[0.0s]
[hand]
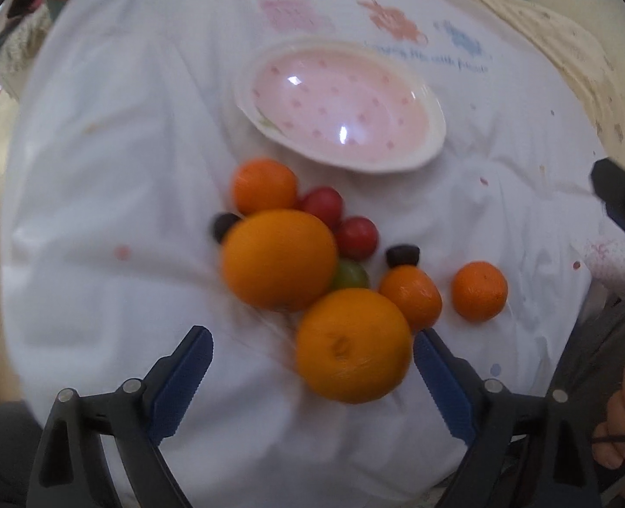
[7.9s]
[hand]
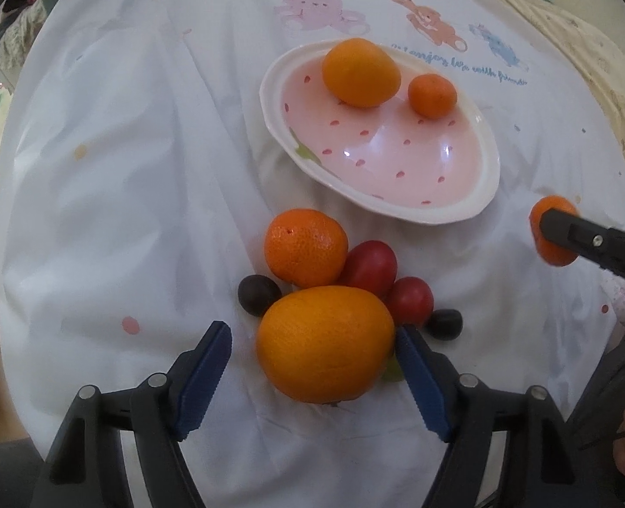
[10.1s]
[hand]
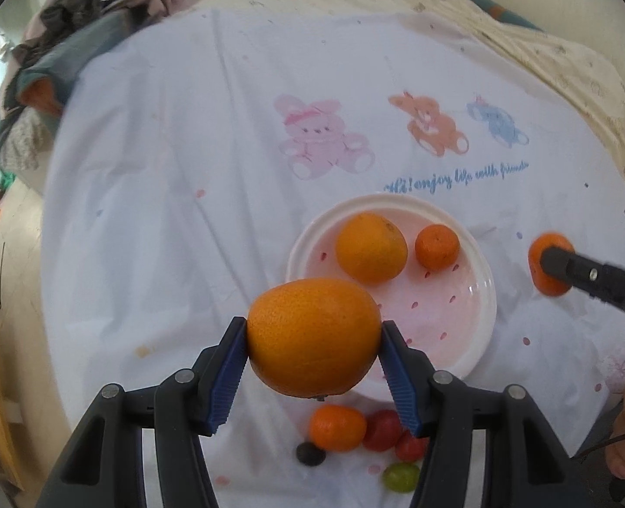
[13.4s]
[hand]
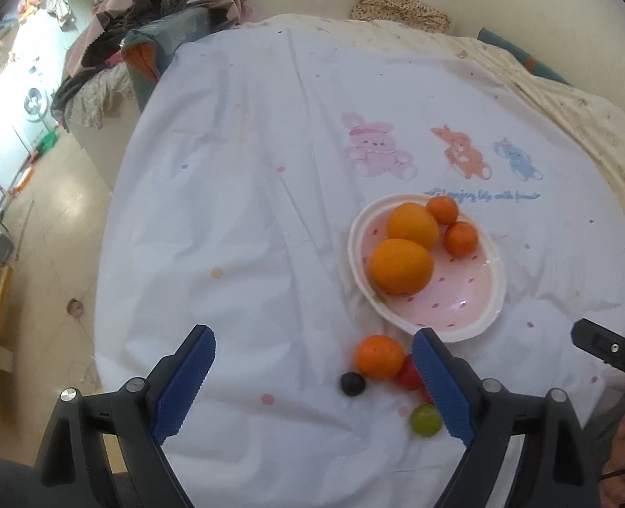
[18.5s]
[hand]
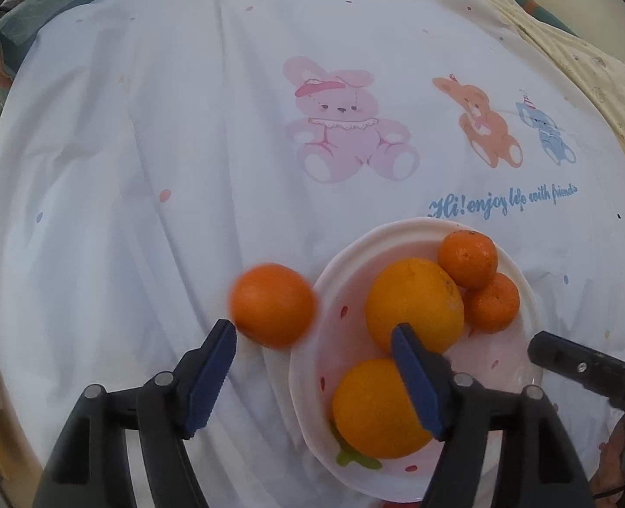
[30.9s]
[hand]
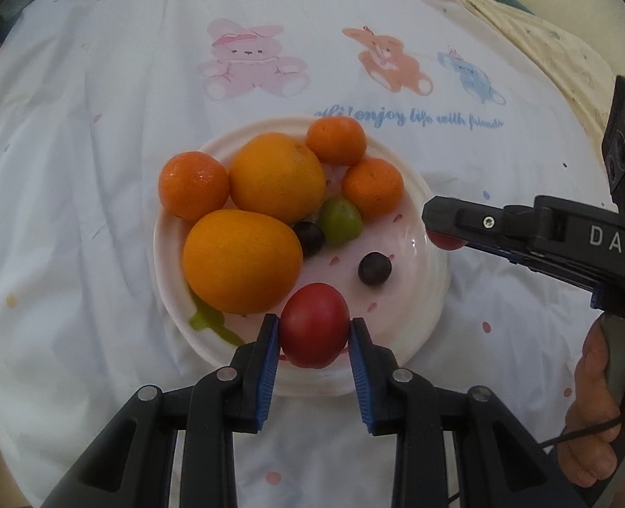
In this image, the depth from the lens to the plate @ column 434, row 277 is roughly 173 mm.
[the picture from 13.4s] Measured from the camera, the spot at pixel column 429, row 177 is 369 mm away.
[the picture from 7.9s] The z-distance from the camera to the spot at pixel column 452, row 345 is 149 mm.
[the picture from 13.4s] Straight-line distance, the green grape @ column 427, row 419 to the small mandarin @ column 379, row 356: 78 mm.
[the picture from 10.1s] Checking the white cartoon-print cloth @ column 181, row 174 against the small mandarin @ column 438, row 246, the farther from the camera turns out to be the white cartoon-print cloth.
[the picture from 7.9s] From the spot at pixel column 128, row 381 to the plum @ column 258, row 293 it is 89 mm.
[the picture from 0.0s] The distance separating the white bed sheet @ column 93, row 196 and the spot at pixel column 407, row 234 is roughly 236 mm.
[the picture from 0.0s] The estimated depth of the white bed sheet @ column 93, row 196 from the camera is 141 mm.
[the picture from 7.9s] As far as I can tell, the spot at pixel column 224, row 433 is 110 mm from the camera.
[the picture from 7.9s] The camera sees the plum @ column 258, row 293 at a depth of 134 mm.
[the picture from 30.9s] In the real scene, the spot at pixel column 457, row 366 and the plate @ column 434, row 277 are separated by 70 mm, point to point.
